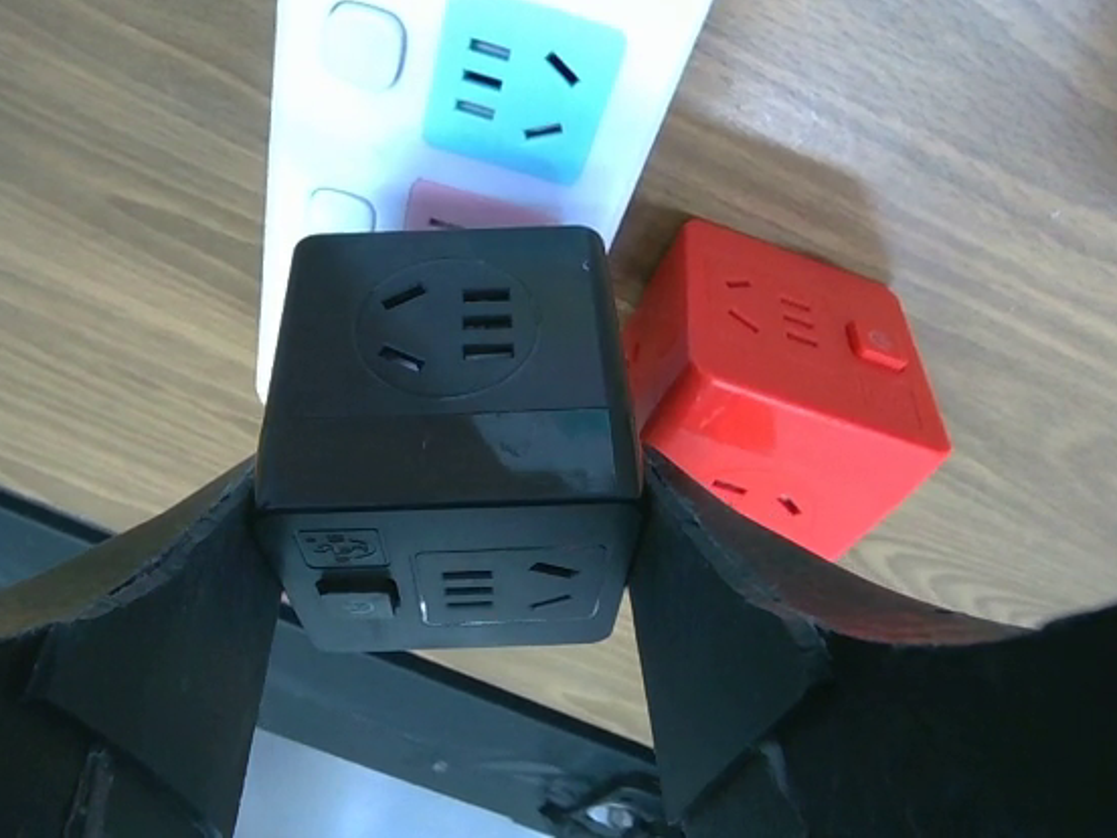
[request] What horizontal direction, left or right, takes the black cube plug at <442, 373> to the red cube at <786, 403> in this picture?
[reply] right
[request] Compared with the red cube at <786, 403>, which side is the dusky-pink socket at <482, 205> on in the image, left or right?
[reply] left
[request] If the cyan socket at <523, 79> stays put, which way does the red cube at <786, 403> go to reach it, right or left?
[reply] left
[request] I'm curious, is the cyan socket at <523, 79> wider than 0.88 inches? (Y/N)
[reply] Y.
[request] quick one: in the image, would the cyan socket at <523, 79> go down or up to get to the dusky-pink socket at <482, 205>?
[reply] down
